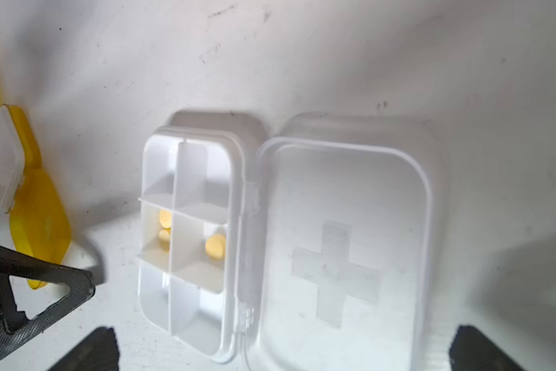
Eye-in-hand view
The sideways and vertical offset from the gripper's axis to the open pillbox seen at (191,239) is 4.8 cm to the left and 2.7 cm down.
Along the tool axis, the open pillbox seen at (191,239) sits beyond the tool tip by 7.2 cm.
